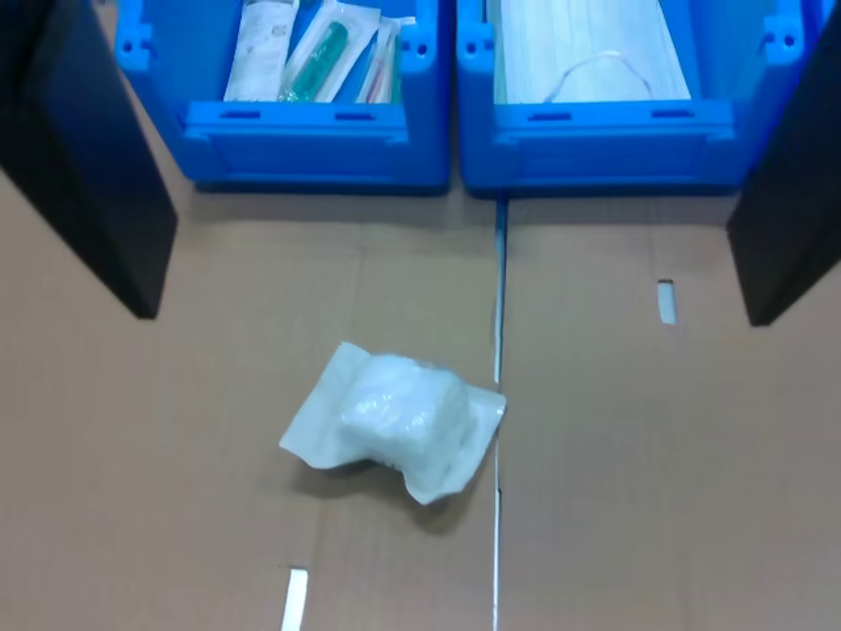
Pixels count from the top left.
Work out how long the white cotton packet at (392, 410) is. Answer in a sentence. I make the white cotton packet at (392, 410) about 82 mm.
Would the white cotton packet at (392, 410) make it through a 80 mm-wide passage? yep
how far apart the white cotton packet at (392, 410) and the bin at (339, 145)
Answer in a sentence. My estimate is 156 mm.
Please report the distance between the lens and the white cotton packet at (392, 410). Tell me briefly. About 340 mm from the camera.
